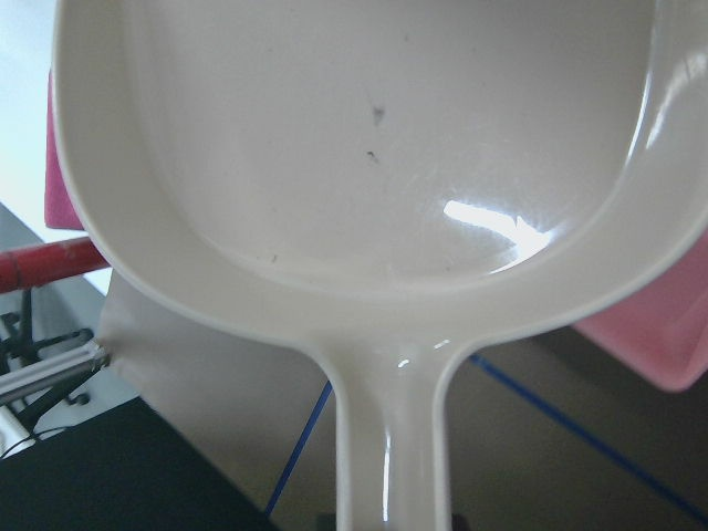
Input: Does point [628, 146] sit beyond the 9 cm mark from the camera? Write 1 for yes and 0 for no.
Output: 1
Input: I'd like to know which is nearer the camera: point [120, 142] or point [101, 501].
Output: Looks like point [120, 142].
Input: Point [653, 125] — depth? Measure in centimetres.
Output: 17.4 cm from the camera.
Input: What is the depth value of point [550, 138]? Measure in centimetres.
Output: 18.2 cm.
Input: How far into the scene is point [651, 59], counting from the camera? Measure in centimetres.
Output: The depth is 17.4 cm.
